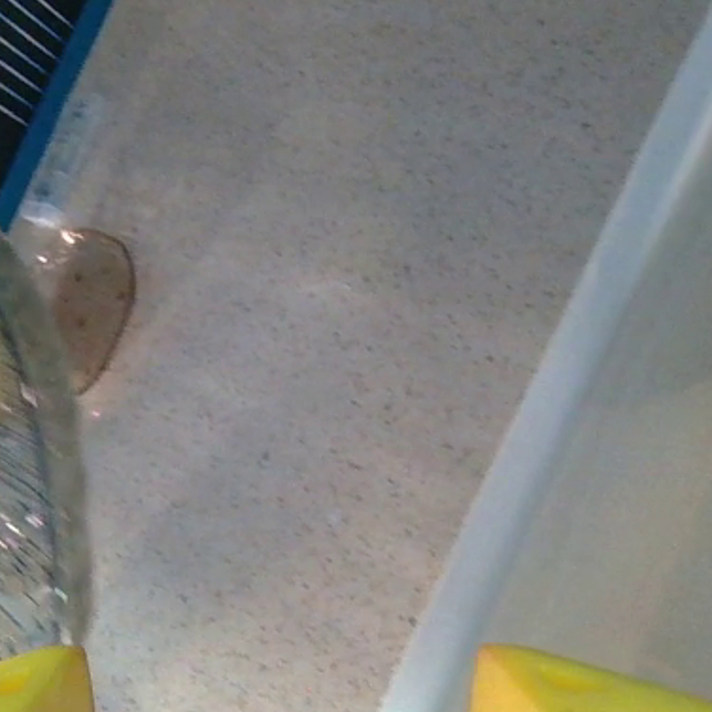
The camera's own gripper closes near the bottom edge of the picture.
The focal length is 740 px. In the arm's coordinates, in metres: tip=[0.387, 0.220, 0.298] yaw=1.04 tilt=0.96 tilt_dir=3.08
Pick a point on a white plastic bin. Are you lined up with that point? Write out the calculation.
White plastic bin: pixel (654, 537)
Where the gripper would land, going straight down: (642, 677)
Gap right in the picture: about 0.015 m
Gap up in the picture: about 0.059 m
Picture right, in the arm's axes = (cos(yaw), sin(yaw)) = (cos(1.04), sin(1.04)) = (0.506, 0.862)
Picture up, in the arm's axes = (-sin(yaw), cos(yaw)) = (-0.862, 0.506)
Move = gap right * picture right + gap up * picture up = 0.015 * (0.506, 0.862) + 0.059 * (-0.862, 0.506) = (-0.043, 0.043) m
Goal = tip + move = (0.387, 0.220) + (-0.043, 0.043) = (0.344, 0.263) m
Length of the move = sqrt((-0.043)^2 + 0.043^2) = 0.061 m
Lined up (within 0.02 m)? 0.061 >= 0.02, so no
